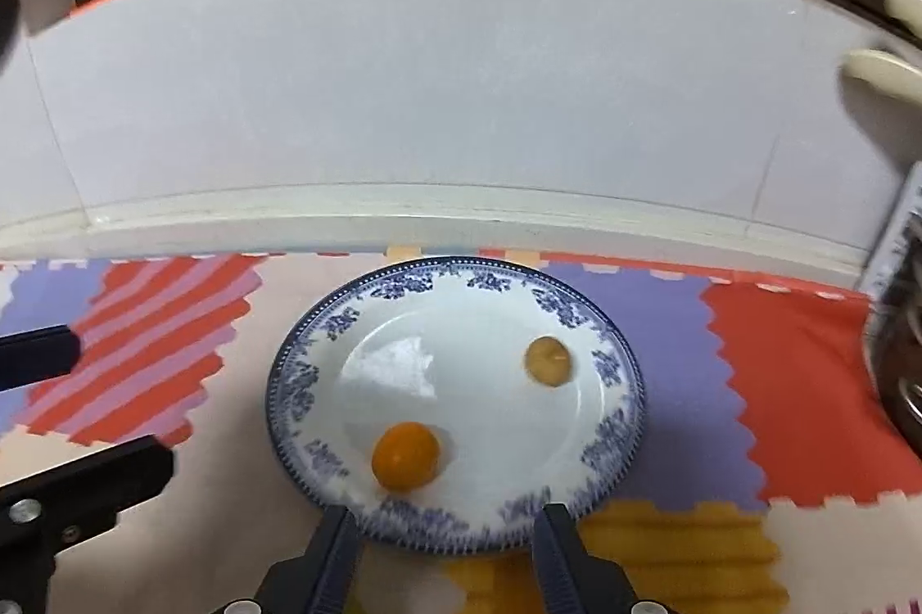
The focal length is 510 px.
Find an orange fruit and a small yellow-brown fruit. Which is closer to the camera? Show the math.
Orange fruit: pixel (404, 454), depth ≈ 24.2 cm
Small yellow-brown fruit: pixel (549, 359), depth ≈ 29.1 cm
Compare the depths: 24.2 < 29.1
Closer to the camera: orange fruit
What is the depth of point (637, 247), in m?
0.346
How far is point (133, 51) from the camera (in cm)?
26.4
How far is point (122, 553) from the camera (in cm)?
22.7
